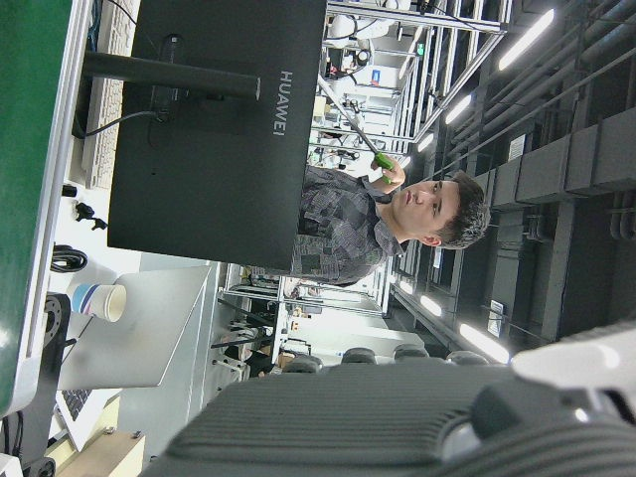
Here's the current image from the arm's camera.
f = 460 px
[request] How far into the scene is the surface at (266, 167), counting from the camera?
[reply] about 29.6 inches
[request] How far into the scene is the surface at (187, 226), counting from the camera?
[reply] about 30.3 inches
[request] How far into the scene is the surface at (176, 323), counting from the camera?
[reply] about 34.4 inches
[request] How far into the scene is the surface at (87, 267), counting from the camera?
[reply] about 34.1 inches
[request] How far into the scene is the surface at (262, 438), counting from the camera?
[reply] about 3.5 inches
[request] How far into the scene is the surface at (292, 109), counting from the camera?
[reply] about 29.5 inches
